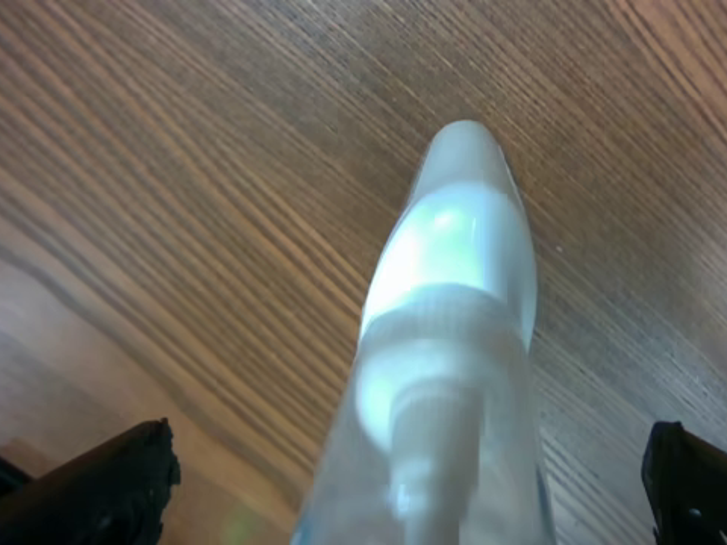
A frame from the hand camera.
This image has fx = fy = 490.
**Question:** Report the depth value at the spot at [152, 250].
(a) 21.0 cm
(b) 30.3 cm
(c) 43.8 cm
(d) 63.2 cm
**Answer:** a

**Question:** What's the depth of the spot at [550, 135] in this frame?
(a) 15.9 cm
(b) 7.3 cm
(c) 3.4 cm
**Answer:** a

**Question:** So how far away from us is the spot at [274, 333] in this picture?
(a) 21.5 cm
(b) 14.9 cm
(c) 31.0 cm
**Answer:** a

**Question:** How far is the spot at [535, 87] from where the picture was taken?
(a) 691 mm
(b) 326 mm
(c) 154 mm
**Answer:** c

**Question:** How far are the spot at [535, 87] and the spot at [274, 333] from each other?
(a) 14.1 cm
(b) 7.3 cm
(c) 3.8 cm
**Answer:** a

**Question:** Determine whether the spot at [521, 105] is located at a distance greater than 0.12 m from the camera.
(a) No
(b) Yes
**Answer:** b

